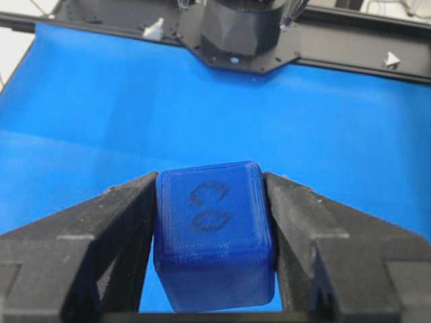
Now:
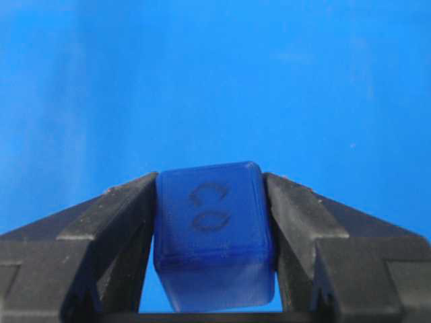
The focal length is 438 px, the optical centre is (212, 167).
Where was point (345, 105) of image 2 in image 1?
hidden
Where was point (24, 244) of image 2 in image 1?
on the gripper
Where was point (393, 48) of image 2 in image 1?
hidden
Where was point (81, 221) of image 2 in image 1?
on the gripper
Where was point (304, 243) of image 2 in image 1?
on the gripper
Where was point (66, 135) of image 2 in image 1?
hidden
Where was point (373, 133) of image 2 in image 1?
hidden
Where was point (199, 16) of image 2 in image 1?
hidden
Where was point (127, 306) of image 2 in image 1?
on the gripper
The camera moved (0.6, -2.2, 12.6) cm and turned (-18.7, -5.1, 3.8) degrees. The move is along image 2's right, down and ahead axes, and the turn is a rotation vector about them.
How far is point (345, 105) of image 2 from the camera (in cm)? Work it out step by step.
In image 1: hidden, so can't triangulate
Depth by eye ≈ 36.7 cm
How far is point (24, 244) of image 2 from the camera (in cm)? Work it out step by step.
In image 1: it moves with the camera, so can't triangulate
Depth by eye ≈ 8.6 cm
